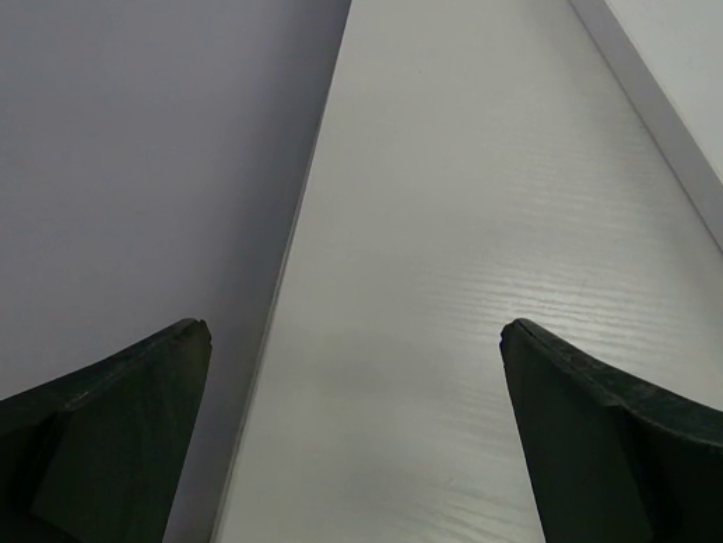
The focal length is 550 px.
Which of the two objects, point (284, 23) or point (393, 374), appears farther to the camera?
point (284, 23)

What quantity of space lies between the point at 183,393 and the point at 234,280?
160mm

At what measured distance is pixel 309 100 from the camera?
0.305 metres

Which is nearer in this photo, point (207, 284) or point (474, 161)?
point (474, 161)

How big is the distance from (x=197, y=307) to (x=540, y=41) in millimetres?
208

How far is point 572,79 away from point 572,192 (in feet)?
0.176

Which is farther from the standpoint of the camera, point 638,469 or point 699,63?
point 699,63

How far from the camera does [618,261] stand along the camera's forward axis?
8.76 inches

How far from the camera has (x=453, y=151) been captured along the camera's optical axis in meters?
0.258

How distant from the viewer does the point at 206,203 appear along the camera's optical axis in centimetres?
27.2

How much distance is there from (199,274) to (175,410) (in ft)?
0.500

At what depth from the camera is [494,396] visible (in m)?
0.230

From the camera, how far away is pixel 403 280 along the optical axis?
255 mm

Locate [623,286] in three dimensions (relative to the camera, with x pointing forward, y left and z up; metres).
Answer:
(0.220, -0.107, -0.006)

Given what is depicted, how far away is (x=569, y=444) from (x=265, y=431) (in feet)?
0.631

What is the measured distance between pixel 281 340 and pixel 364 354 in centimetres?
4.4

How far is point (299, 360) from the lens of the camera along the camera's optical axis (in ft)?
0.871

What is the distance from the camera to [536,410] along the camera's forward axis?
0.392 feet

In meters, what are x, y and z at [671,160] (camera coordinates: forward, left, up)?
(0.218, -0.126, 0.045)

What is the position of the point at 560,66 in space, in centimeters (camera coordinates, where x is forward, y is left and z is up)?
(24.7, -9.1, 9.4)

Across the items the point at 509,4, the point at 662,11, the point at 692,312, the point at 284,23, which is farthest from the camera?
the point at 284,23

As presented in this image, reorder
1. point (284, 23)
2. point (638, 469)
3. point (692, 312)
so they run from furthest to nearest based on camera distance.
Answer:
point (284, 23)
point (692, 312)
point (638, 469)

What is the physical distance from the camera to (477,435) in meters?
0.230
